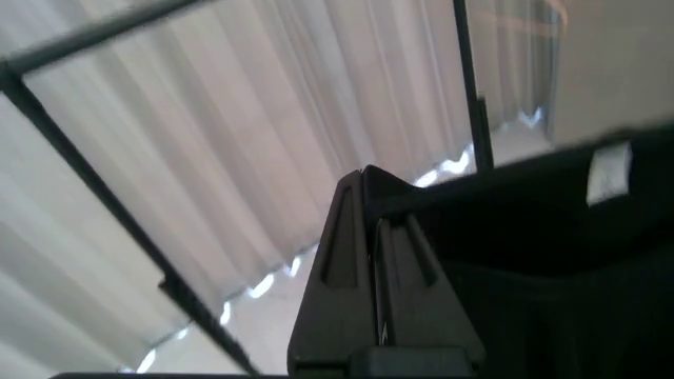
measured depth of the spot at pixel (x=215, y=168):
122 centimetres.
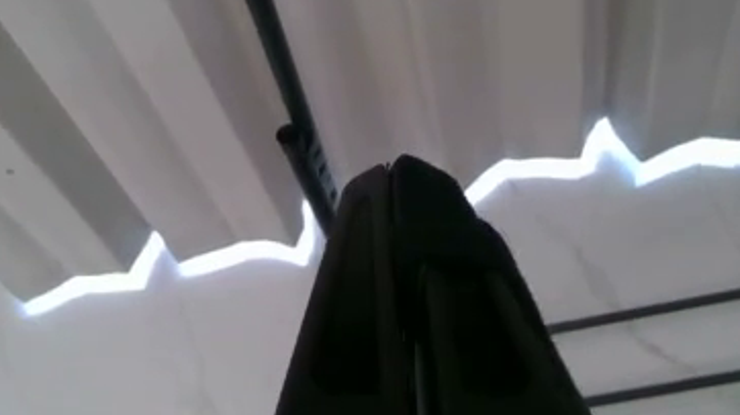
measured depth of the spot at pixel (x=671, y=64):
125 centimetres.
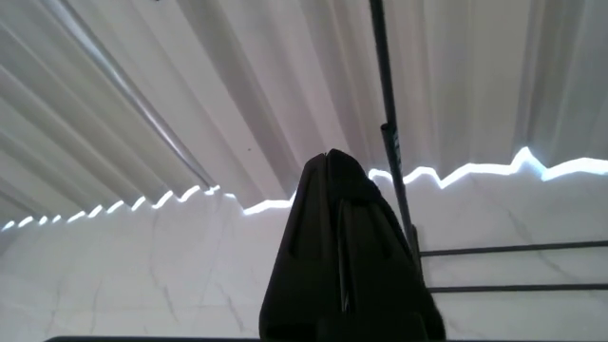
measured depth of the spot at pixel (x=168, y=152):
161 centimetres.
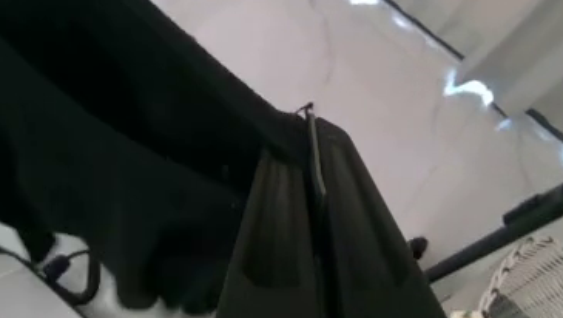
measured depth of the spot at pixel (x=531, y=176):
138 centimetres.
